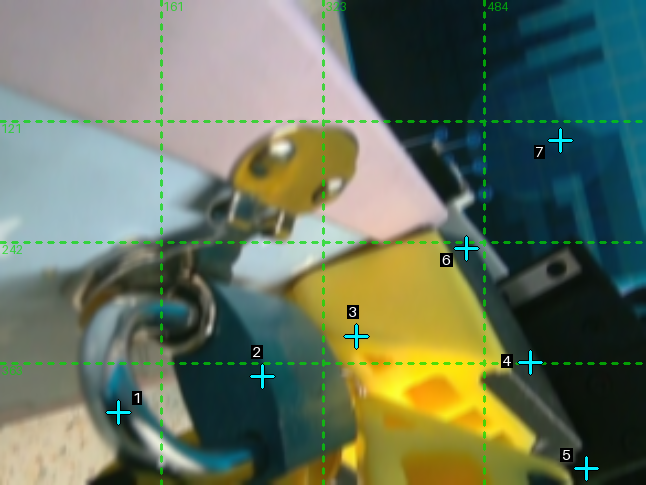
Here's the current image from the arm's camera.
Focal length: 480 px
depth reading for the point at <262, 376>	2.3 in
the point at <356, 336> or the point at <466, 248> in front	the point at <356, 336>
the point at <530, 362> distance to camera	4.2 in
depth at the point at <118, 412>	1.9 in
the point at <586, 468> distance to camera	4.6 in
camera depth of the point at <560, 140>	23.5 in
